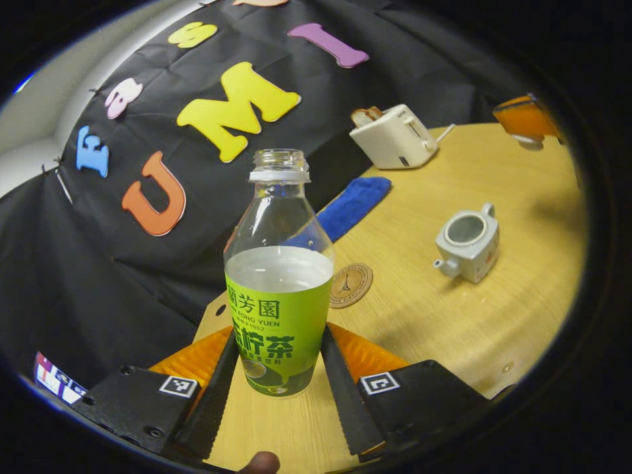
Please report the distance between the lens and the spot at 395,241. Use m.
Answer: ~0.338 meters.
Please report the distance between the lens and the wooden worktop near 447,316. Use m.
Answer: ~0.172 meters.
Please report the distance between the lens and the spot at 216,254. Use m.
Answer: ~0.694 meters.
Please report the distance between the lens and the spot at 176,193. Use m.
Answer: ~0.597 meters.
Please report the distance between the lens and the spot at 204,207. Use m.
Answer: ~0.624 meters.
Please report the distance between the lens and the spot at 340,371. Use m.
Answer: ~0.083 meters.
